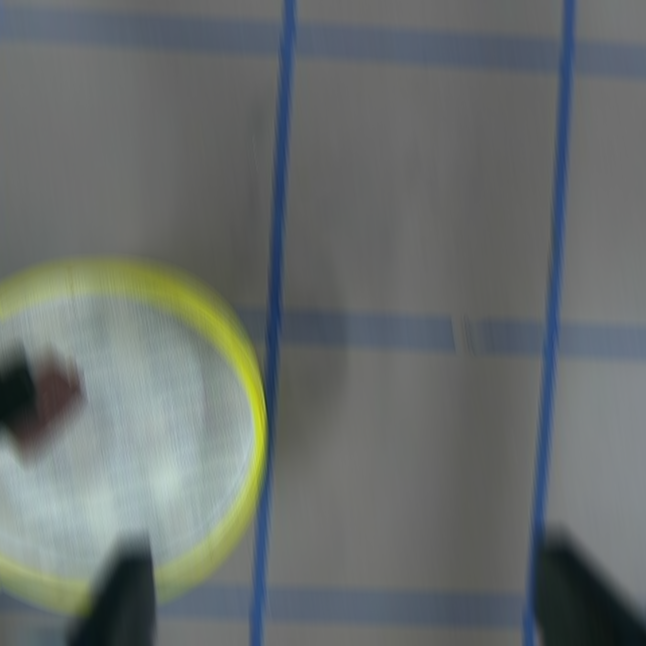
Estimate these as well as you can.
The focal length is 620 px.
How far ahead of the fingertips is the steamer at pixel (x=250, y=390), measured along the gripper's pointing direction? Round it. approx. 25 centimeters
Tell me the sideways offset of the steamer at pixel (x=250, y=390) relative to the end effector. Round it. left by 4 centimeters
